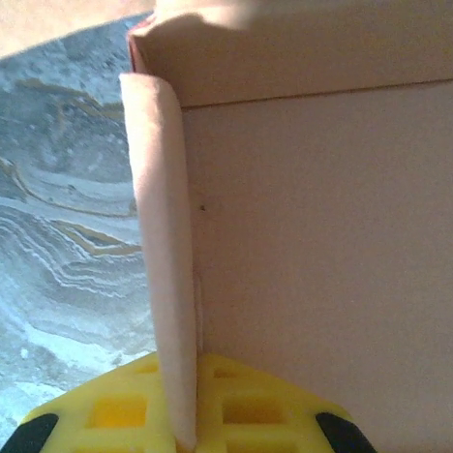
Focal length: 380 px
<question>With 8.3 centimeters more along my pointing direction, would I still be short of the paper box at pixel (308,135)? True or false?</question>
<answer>False</answer>
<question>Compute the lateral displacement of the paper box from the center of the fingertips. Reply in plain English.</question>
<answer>Centering the tool tip on the paper box calls for a sideways translation of 3.2 centimeters right.</answer>
